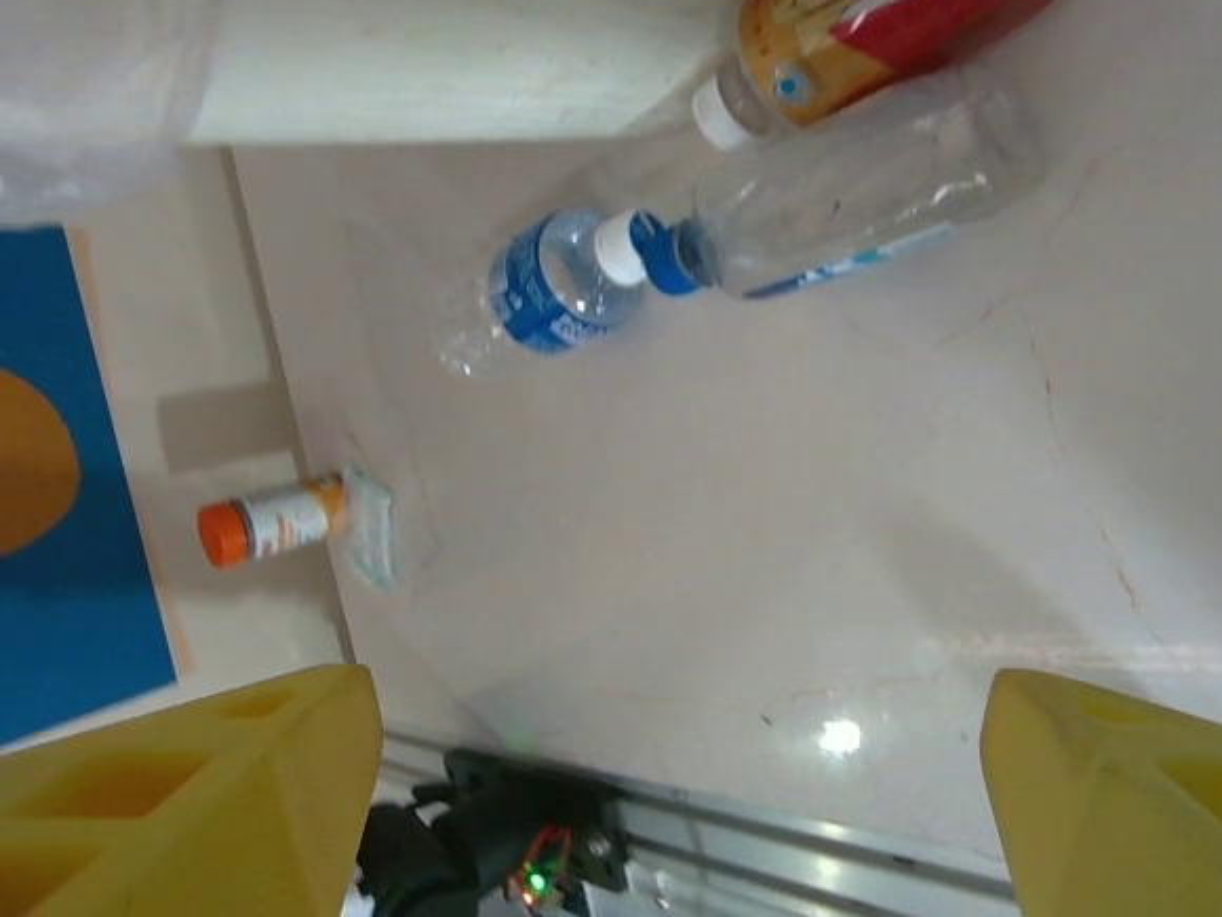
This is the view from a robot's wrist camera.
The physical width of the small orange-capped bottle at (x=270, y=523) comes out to 2.0 inches.
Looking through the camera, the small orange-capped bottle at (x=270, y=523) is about 25.7 inches away.
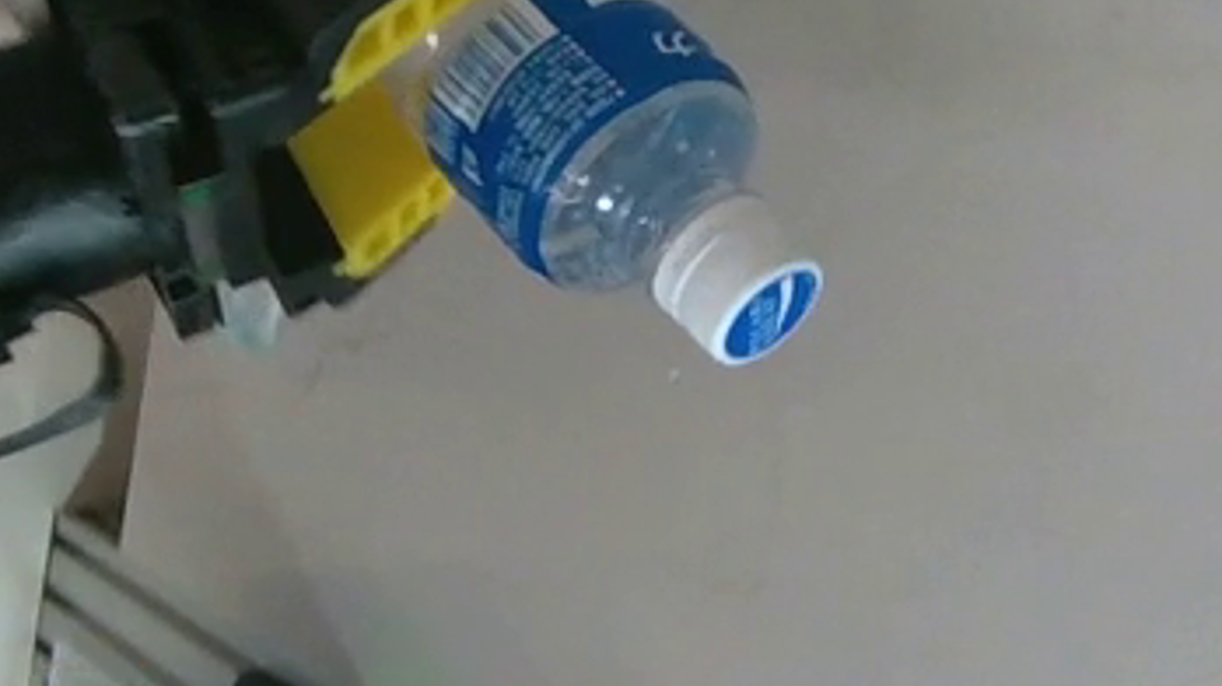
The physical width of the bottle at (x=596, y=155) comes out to 2.4 inches.
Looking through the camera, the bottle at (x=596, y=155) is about 11.1 inches away.
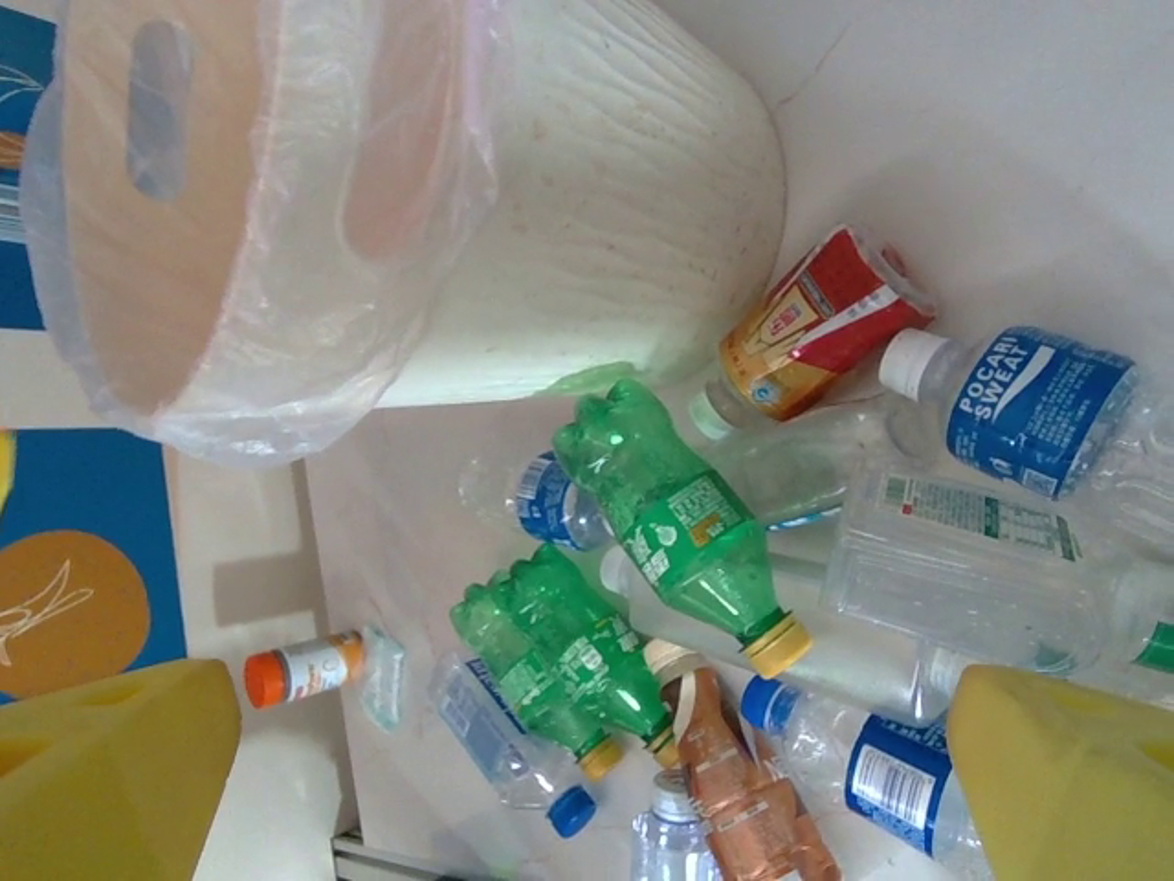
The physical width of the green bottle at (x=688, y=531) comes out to 2.3 inches.
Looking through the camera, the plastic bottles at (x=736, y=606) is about 13.1 inches away.
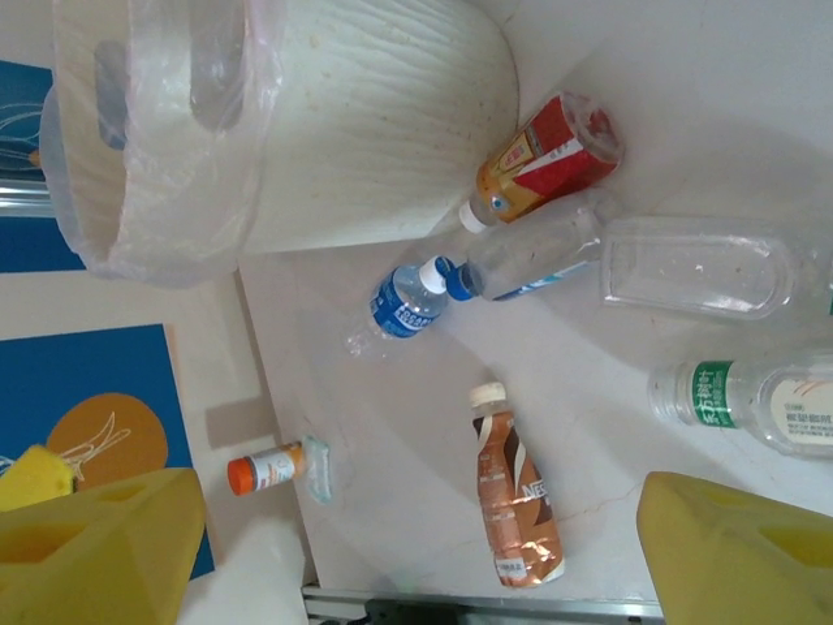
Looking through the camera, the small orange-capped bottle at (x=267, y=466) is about 29.2 inches away.
